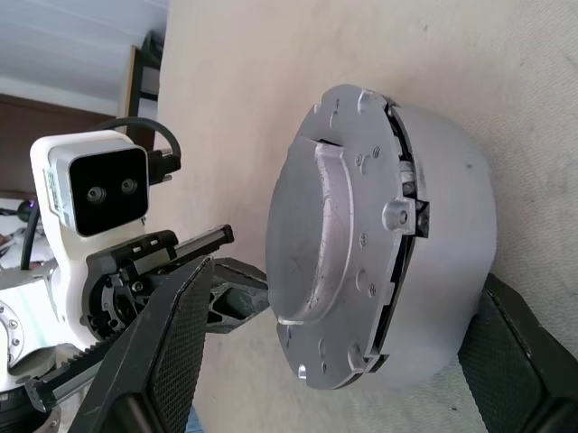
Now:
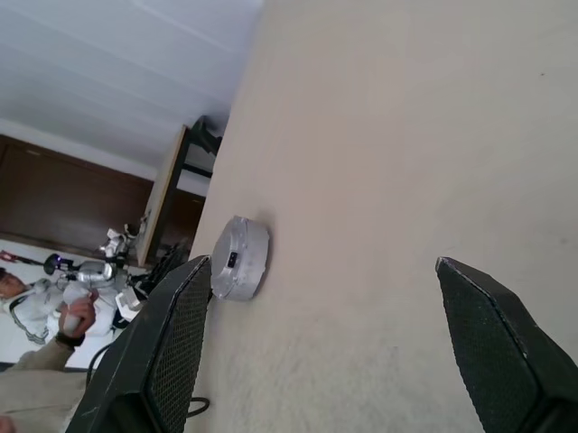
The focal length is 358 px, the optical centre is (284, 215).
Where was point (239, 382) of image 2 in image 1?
hidden
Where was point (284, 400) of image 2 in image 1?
hidden
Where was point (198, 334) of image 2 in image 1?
on the gripper
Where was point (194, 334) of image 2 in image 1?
on the gripper
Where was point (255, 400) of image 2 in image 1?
hidden
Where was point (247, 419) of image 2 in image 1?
hidden
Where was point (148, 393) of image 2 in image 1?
on the gripper
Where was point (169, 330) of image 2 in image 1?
on the gripper
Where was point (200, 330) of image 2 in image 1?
on the gripper
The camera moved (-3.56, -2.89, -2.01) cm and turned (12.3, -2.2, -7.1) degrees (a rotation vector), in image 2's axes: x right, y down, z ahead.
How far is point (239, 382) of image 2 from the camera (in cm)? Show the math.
In image 1: hidden, so can't triangulate
Estimated depth ≈ 33.7 cm
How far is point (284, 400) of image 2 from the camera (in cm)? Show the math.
In image 1: hidden, so can't triangulate
Estimated depth ≈ 26.1 cm
